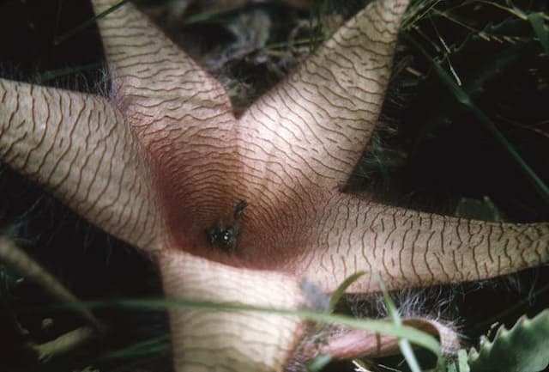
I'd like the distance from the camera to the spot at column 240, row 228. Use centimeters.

It's about 48.7 centimeters away.

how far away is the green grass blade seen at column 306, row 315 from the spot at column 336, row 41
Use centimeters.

It comes to 14.4 centimeters.

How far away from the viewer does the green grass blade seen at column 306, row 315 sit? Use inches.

Looks like 13.9 inches.

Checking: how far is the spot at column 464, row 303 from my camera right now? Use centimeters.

I'd estimate 46.7 centimeters.

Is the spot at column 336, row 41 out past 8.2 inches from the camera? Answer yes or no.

yes

